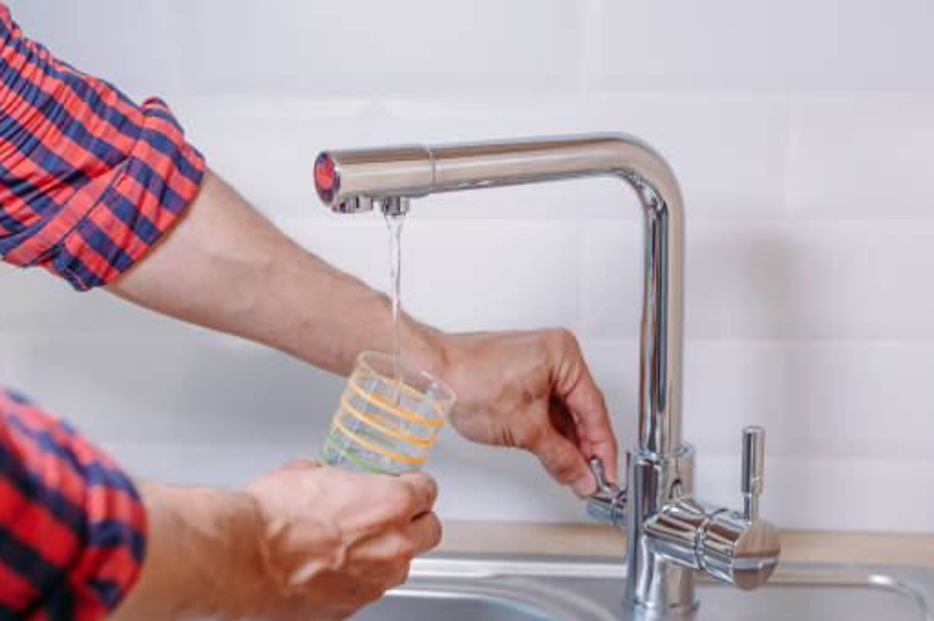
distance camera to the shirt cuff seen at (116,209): 126 centimetres
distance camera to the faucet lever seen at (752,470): 122 centimetres
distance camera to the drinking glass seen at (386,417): 114 centimetres
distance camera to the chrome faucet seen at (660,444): 126 centimetres
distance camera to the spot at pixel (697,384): 143 centimetres
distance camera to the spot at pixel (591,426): 132 centimetres
